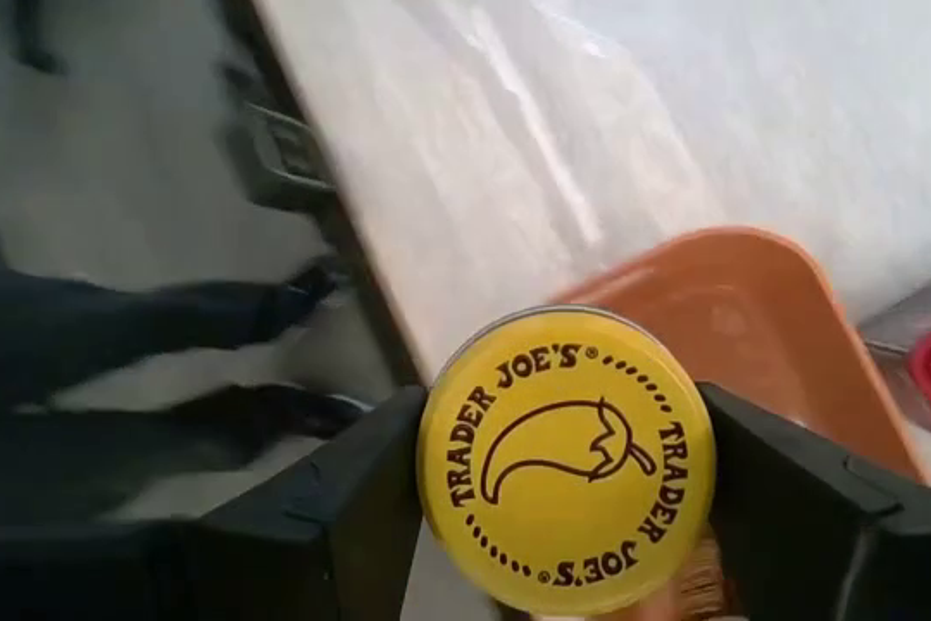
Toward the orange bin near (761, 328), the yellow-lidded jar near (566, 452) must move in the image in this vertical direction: up.
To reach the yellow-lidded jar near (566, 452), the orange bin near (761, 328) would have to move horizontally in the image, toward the left.
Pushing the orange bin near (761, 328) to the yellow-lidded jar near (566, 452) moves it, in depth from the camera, closer
